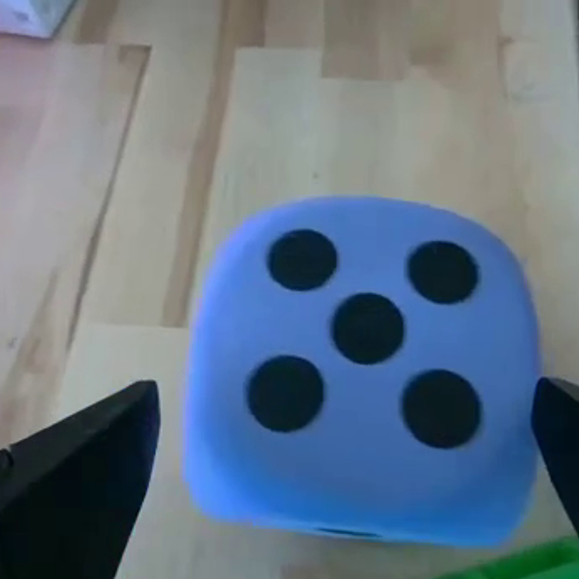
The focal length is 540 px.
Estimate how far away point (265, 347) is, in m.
0.12
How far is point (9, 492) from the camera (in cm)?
6.2
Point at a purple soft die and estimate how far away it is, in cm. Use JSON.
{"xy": [342, 445], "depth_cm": 11.0}
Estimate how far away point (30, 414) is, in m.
0.20
